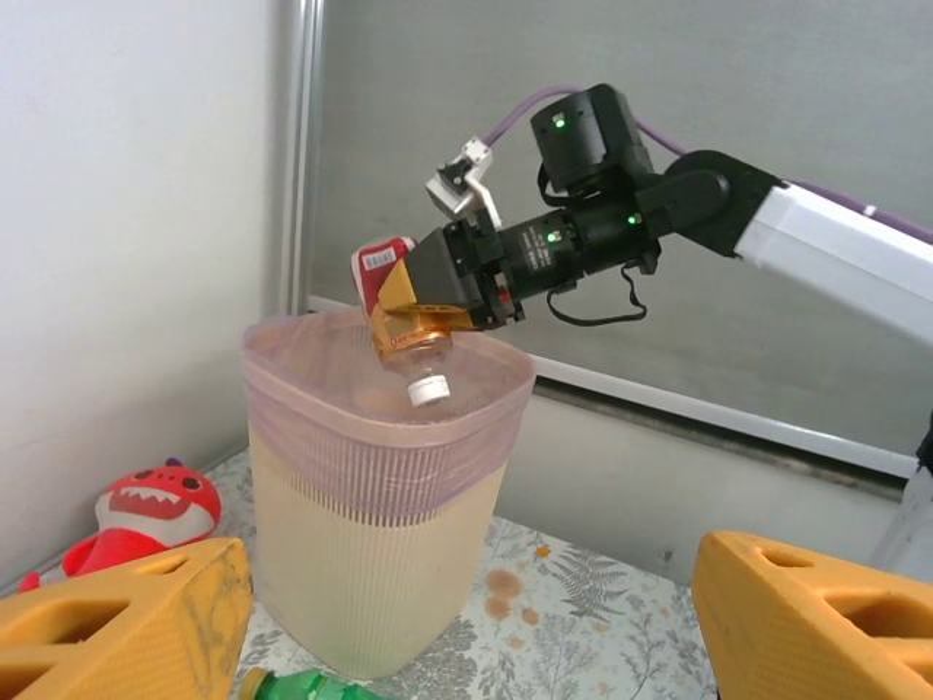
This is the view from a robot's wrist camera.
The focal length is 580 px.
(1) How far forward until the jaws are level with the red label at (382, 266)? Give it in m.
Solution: 0.358 metres
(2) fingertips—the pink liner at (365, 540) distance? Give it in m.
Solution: 0.411 metres
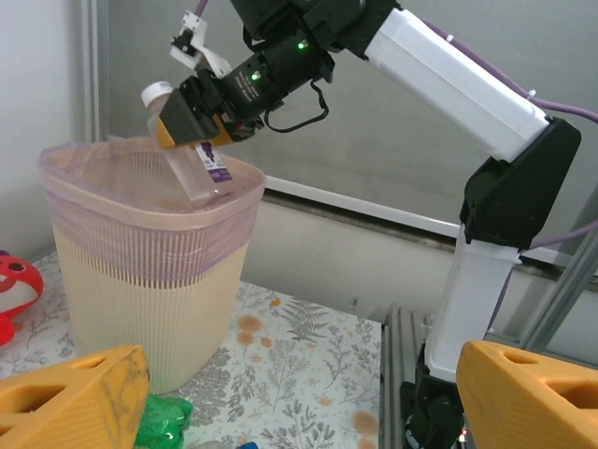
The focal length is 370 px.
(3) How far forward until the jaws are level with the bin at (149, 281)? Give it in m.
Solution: 0.284 metres
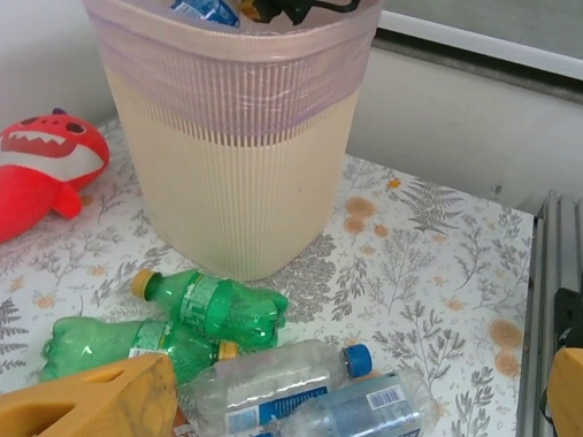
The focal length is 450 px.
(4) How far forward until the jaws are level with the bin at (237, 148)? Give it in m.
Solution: 0.314 metres
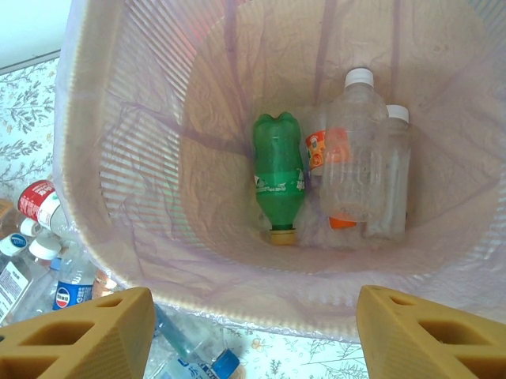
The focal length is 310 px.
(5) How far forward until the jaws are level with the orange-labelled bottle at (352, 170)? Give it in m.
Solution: 0.237 metres
